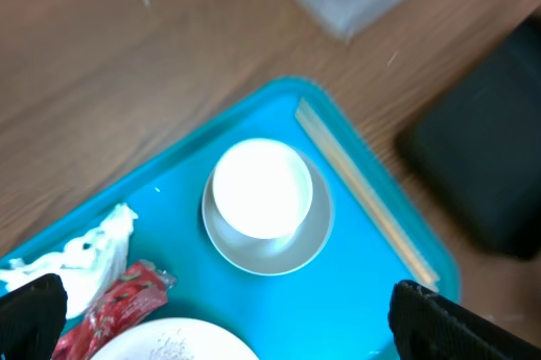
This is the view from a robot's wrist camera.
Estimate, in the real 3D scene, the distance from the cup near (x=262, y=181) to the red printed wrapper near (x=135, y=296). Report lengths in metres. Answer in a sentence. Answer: Measured in 3D, the distance from the cup near (x=262, y=181) to the red printed wrapper near (x=135, y=296) is 0.152 metres.
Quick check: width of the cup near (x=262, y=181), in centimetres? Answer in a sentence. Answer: The cup near (x=262, y=181) has a width of 7.7 centimetres.
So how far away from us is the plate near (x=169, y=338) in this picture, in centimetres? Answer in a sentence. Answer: Relative to the camera, the plate near (x=169, y=338) sits at a depth of 30.5 centimetres.
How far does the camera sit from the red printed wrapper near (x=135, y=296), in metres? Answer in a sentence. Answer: The red printed wrapper near (x=135, y=296) sits 0.295 metres from the camera.
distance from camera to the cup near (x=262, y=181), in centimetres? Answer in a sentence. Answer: The cup near (x=262, y=181) sits 26.3 centimetres from the camera.
